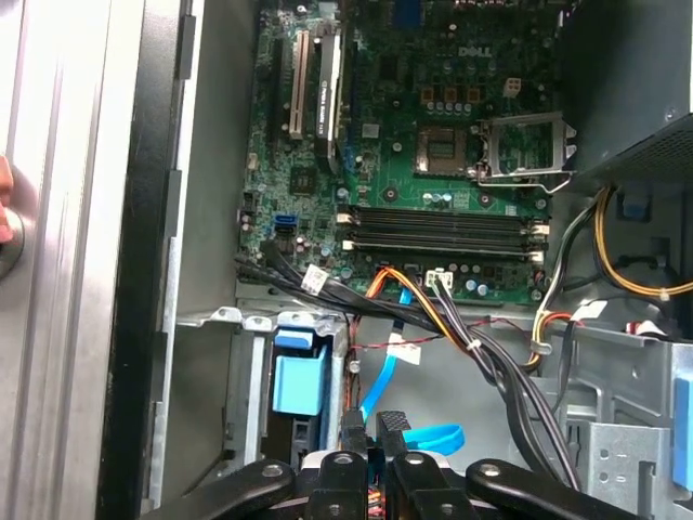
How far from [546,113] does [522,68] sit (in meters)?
0.049

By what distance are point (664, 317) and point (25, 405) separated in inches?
21.28

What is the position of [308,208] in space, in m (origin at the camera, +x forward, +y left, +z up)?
(0.349, 0.029, 0.046)

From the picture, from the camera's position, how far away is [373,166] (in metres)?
0.348

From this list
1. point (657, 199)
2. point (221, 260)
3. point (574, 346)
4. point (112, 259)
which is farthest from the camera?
point (112, 259)

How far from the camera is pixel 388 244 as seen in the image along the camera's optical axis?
329 mm

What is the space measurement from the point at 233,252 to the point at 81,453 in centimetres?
22.7

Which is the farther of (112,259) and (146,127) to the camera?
(112,259)

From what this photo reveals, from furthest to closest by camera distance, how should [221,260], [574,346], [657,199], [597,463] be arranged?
[657,199] > [221,260] > [574,346] > [597,463]

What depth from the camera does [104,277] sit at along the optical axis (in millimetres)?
380

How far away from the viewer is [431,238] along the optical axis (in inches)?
12.98

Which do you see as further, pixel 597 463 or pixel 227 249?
pixel 227 249

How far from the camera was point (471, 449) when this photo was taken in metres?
0.346

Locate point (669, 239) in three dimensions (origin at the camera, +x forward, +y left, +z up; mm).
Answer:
(335, -257, 20)

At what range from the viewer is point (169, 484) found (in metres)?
0.243

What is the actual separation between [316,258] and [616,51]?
0.796 ft

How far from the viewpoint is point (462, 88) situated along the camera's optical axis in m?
0.344

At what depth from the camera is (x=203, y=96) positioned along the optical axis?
0.831 feet

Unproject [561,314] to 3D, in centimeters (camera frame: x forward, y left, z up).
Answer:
(30.4, -15.5, -3.5)

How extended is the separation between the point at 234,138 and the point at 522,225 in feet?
0.751

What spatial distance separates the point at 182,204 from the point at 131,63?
272mm

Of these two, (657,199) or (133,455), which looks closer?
(133,455)

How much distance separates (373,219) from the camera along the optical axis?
1.103 ft
